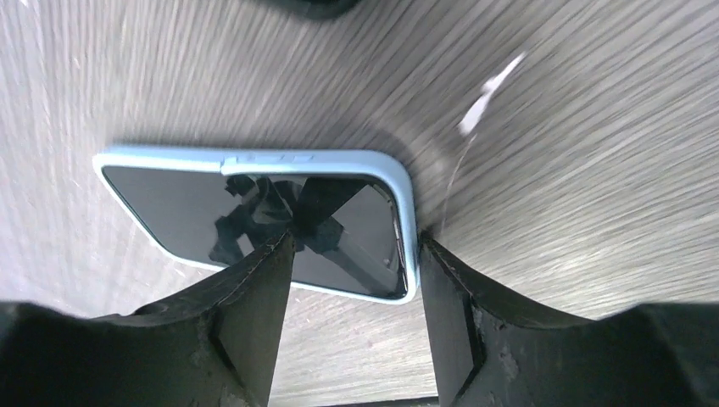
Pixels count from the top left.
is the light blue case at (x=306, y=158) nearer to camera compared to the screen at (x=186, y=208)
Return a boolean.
true
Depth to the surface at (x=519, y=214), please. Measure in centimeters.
12.5 centimeters
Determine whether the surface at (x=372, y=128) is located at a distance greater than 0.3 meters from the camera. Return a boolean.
false
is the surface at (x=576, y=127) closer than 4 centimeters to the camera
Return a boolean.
false
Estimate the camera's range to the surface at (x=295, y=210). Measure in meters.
0.144 meters
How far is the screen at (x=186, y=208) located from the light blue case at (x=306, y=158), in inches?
3.0 inches
